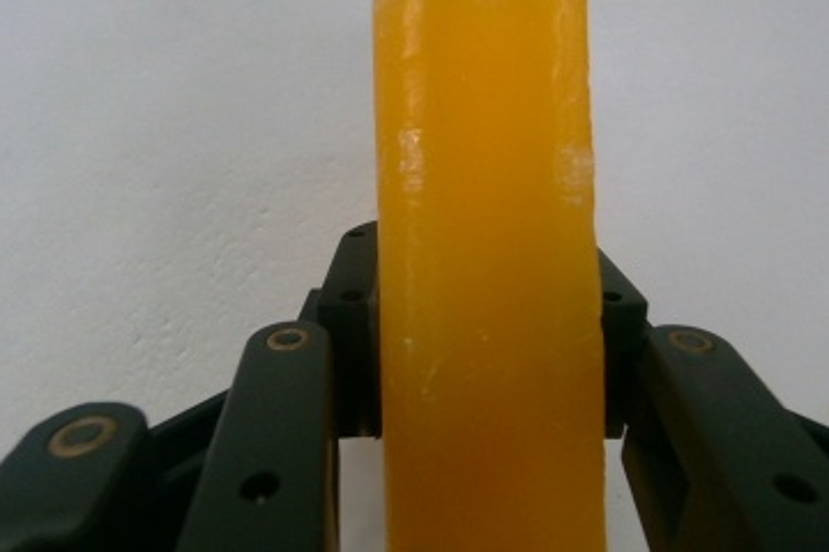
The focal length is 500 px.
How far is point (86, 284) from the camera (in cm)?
13.9
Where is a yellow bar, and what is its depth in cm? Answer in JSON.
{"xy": [491, 286], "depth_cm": 7.5}
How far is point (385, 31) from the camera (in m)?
0.08
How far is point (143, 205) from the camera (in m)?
0.14
